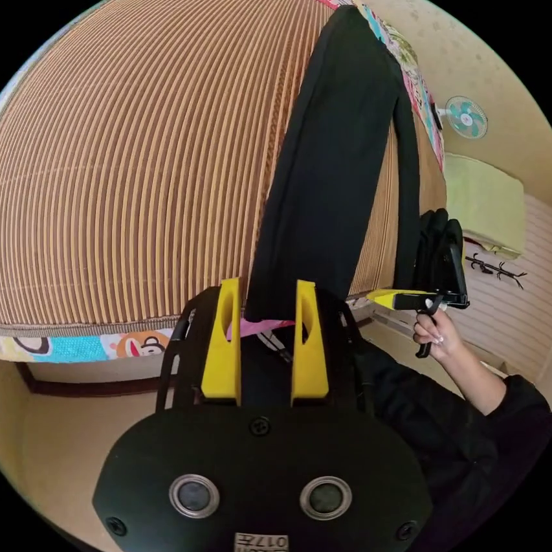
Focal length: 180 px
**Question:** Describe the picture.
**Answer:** A fisheye view from a black gripper with yellow jaws shows dark clothing laid on a brown striped mat over a bed, with a person's hand holding a second gripper at the right and a fan in the background.

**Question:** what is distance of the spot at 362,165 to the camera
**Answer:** 25.0 centimeters

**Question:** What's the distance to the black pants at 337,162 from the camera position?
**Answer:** 22.4 centimeters

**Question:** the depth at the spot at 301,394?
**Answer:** 6.0 centimeters

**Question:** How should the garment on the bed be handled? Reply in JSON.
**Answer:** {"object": "black garment", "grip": "pinch the fabric at an edge", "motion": "lift slowly and fold it over", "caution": "avoid catching the striped mat underneath"}

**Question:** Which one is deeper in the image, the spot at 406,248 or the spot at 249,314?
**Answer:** the spot at 406,248

